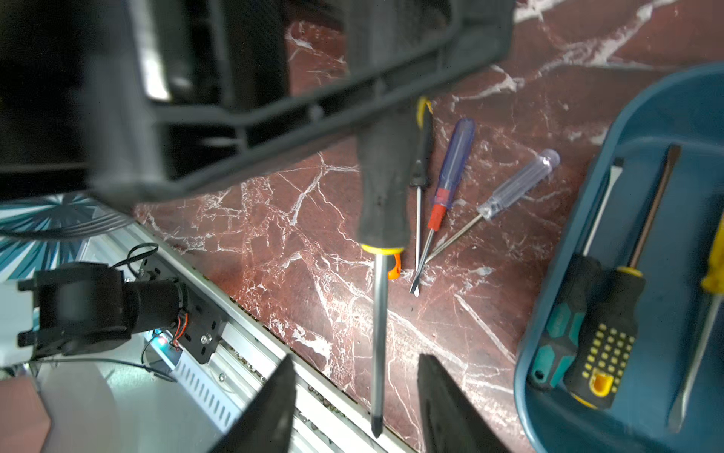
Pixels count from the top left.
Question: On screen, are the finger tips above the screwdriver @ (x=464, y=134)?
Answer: no

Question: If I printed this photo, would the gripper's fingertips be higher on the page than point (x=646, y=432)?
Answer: yes

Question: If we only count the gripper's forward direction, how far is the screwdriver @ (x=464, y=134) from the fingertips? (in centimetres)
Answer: 18.9 centimetres

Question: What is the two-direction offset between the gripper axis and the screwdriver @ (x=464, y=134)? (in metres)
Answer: right 0.101 metres, then up 0.050 metres

